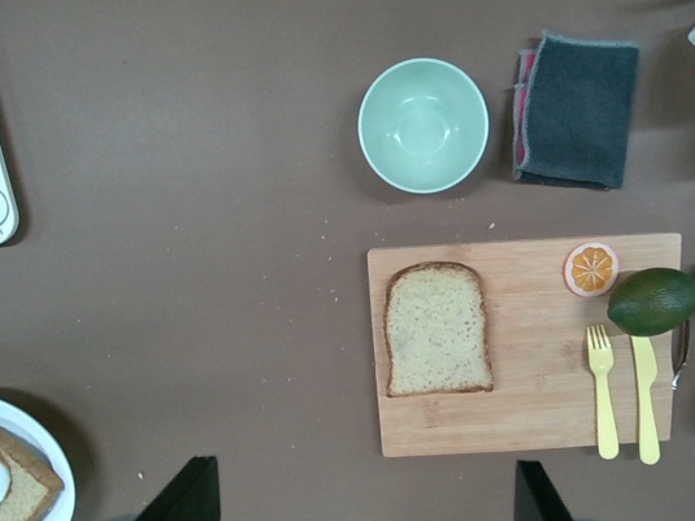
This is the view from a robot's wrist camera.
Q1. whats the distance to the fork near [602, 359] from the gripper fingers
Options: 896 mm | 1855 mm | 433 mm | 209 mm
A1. 433 mm

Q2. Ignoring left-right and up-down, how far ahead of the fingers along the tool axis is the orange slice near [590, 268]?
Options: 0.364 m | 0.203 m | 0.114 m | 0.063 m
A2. 0.364 m

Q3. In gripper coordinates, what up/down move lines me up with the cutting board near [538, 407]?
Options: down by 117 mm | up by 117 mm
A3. down by 117 mm

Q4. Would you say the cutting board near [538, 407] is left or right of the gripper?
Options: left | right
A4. right

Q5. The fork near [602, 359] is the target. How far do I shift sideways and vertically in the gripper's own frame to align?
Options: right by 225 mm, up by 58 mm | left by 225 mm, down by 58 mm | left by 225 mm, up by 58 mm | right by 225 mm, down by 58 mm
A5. right by 225 mm, down by 58 mm

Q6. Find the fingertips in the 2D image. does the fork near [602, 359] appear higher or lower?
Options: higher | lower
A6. higher

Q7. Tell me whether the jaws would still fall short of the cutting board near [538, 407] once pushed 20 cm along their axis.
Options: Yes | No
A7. Yes

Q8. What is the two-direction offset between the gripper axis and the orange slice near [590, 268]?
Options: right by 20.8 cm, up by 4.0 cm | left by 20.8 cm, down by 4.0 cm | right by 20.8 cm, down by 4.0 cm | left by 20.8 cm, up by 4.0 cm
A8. right by 20.8 cm, up by 4.0 cm

